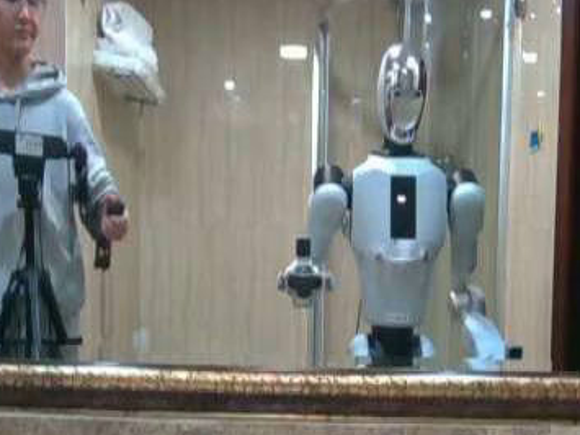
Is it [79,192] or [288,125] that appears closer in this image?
[79,192]

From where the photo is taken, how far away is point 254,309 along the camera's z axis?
5.375 ft

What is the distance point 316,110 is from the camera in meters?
1.784

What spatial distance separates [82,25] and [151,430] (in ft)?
3.379

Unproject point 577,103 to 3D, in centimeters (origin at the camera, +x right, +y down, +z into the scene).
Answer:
(71.5, -21.1, 133.4)

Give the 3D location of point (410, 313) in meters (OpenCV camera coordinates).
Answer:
(0.227, 0.136, 1.000)

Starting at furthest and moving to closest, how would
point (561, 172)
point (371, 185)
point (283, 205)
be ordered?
point (283, 205) > point (561, 172) > point (371, 185)

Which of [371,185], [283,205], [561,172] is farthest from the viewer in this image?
[283,205]

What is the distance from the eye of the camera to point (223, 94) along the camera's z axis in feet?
5.903

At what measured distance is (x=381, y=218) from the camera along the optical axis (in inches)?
39.33

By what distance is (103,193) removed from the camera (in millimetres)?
1101

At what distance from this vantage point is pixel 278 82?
1820mm

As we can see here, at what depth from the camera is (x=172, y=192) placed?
166.9 cm

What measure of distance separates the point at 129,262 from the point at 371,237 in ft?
2.959

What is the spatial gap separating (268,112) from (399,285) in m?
0.914

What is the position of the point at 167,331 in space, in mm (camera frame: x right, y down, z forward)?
(-373, 261, 1631)

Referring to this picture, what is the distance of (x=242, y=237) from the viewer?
1659 millimetres

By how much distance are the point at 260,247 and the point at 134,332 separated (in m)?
0.426

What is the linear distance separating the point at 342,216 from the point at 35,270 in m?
0.592

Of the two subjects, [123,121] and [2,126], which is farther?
[123,121]

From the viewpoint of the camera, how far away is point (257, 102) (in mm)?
1801

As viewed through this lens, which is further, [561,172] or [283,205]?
[283,205]

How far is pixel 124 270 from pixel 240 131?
47.3 centimetres
